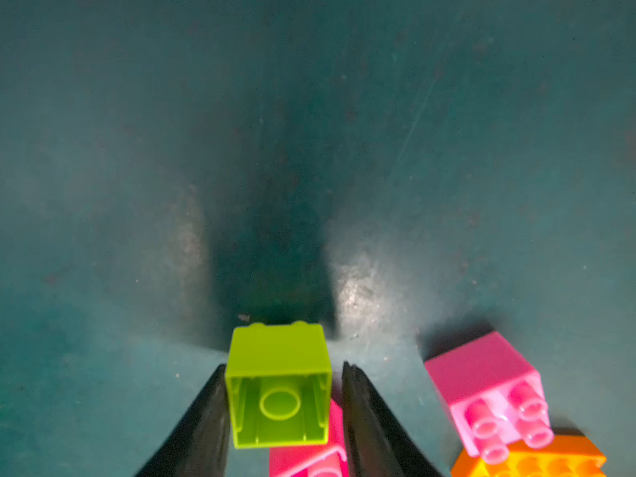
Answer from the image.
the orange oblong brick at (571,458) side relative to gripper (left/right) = right
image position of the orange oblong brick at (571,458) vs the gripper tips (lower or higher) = lower
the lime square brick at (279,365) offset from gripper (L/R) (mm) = left by 3
